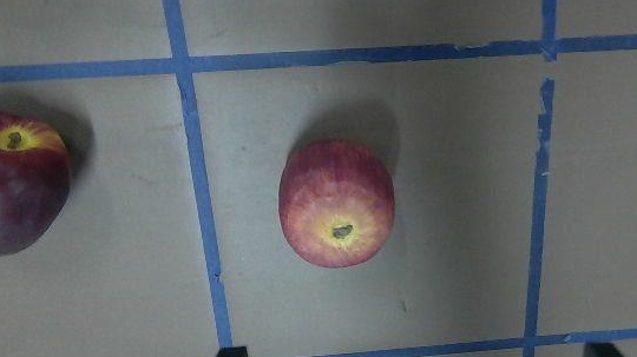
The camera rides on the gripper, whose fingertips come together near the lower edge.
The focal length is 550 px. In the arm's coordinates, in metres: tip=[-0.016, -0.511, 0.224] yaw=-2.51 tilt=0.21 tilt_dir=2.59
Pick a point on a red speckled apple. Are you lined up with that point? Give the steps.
Red speckled apple: at (336, 204)
Spot straight below the gripper: (367, 164)
Error right in the picture ~ -0.020 m
Error up in the picture ~ -0.017 m
Picture right, in the arm's axes = (cos(yaw), sin(yaw)) = (cos(-2.51), sin(-2.51)) = (-0.807, -0.590)
Picture up, in the arm's axes = (-sin(yaw), cos(yaw)) = (0.590, -0.807)
Move = error right * picture right + error up * picture up = -0.020 * (-0.807, -0.590) + (-0.017) * (0.590, -0.807) = (0.006, 0.026) m
New position = tip + move = (-0.016, -0.511) + (0.006, 0.026) = (-0.010, -0.485) m
Distance to move = sqrt(0.006**2 + 0.026**2) = 0.027 m
Lined up (within 0.02 m)? 0.027 >= 0.02, so no
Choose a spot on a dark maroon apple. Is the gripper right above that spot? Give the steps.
Dark maroon apple: at (30, 163)
Spot straight below the gripper: (367, 164)
Error right in the picture ~ -0.194 m
Error up in the picture ~ 0.011 m
Picture right, in the arm's axes = (cos(yaw), sin(yaw)) = (cos(-2.51), sin(-2.51)) = (-0.807, -0.590)
Picture up, in the arm's axes = (-sin(yaw), cos(yaw)) = (0.590, -0.807)
Move = error right * picture right + error up * picture up = -0.194 * (-0.807, -0.590) + 0.011 * (0.590, -0.807) = (0.163, 0.106) m
New position = tip + move = (-0.016, -0.511) + (0.163, 0.106) = (0.147, -0.405) m
Distance to move = sqrt(0.163**2 + 0.106**2) = 0.194 m
Lined up (within 0.02 m)? 0.194 >= 0.02, so no
